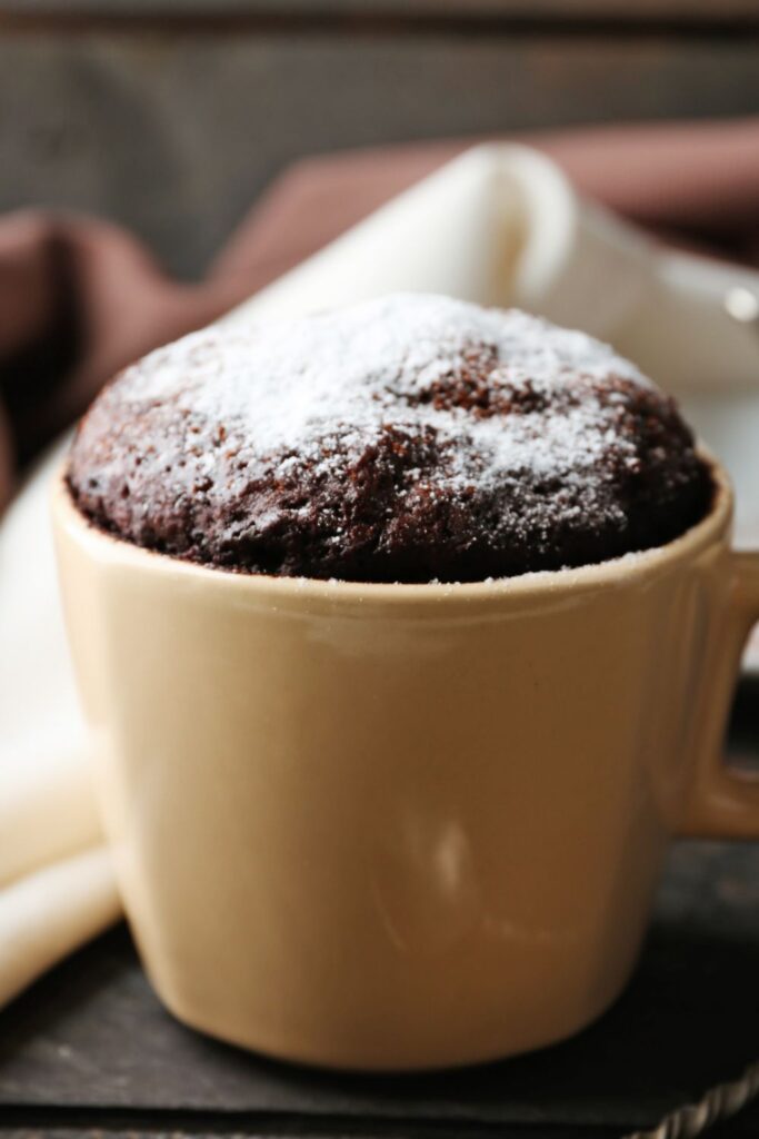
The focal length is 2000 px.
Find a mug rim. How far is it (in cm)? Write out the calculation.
Pixel: (405, 594)
Edge pixels: (97, 560), (728, 525)
Apparent span = √((728 - 97)² + (560 - 525)²) = 632 px
Physical span ≈ 7.9 cm
Distance from the camera = focal length × physical span / apparent span = 2000 × 7.9 / 632 = 25.0 cm
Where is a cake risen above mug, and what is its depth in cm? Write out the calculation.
Pixel: (390, 448)
Edge pixels: (77, 444), (705, 463)
Apparent span = √((705 - 77)² + (463 - 444)²) = 628 px
Physical span ≈ 8.3 cm
Distance from the camera = focal length × physical span / apparent span = 2000 × 8.3 / 628 = 26.4 cm
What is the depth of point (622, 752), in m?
0.26
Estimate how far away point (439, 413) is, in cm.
26.7
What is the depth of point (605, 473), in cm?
26.3
